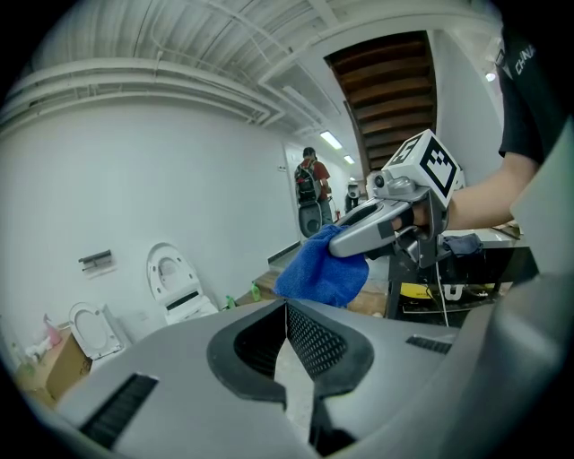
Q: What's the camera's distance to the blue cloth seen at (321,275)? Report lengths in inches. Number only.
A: 6.3
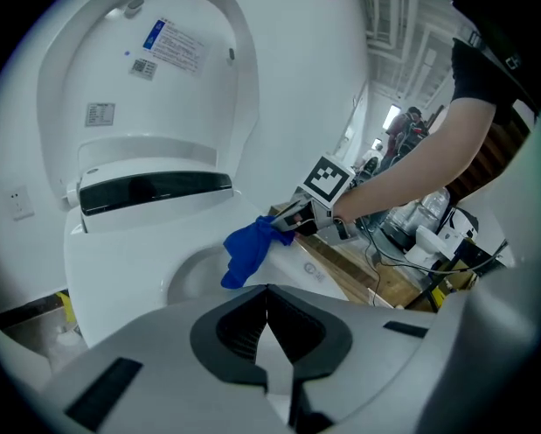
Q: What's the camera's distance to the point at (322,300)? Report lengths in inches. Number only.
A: 2.9
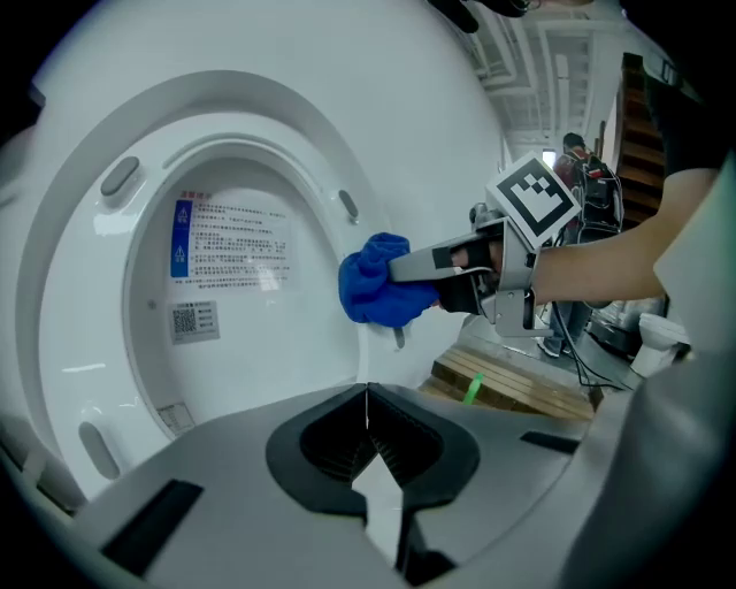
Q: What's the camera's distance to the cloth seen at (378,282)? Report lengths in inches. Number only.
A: 7.1
